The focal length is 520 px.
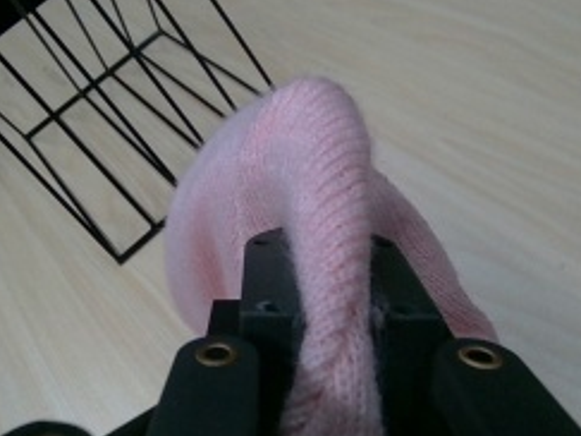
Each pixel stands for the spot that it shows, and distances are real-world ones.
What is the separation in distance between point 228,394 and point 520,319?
0.238 m

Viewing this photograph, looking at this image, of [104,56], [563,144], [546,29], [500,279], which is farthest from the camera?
[104,56]

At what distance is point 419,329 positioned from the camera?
76 millimetres

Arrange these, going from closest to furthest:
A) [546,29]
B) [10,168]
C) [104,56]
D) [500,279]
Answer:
1. [500,279]
2. [546,29]
3. [10,168]
4. [104,56]

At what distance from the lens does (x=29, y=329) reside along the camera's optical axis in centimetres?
33.7

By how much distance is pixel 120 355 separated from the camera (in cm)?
30.9

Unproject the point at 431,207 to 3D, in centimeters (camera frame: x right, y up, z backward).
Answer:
(8.3, 0.6, -31.2)

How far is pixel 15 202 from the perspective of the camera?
1.343 feet

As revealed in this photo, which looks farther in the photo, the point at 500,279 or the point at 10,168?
the point at 10,168

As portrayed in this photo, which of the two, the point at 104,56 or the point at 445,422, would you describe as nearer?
the point at 445,422

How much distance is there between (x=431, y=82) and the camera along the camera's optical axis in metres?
0.366

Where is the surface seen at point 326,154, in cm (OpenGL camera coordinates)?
(0.6, 1.1, -9.2)

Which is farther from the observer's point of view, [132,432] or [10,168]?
[10,168]

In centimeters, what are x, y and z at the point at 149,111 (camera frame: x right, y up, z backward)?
(-11.7, 8.8, -42.7)

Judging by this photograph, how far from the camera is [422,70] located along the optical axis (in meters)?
0.373

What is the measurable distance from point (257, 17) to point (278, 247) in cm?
40.4

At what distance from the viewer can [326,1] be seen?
0.446m

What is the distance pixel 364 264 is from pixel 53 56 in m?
0.491

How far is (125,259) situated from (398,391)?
11.73 inches

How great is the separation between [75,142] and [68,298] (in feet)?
0.463

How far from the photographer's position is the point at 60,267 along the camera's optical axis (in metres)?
0.360

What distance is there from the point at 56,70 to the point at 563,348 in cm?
47.6

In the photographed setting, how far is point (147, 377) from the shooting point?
11.70 inches
